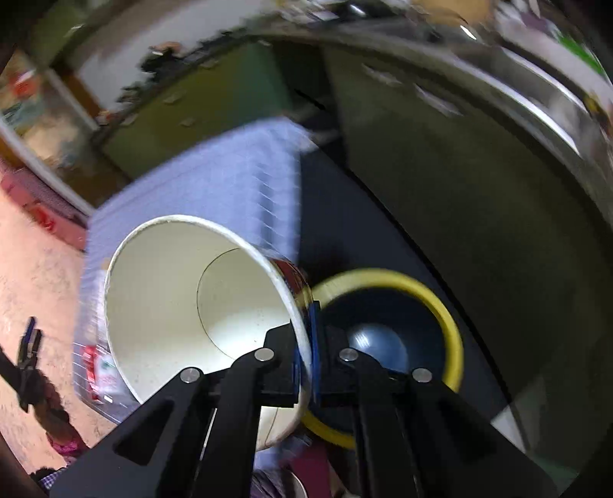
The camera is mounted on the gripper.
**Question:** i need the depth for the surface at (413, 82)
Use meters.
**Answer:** 0.408

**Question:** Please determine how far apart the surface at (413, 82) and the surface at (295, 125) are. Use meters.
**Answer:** 0.315

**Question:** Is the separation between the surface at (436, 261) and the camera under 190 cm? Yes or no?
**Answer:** Yes.

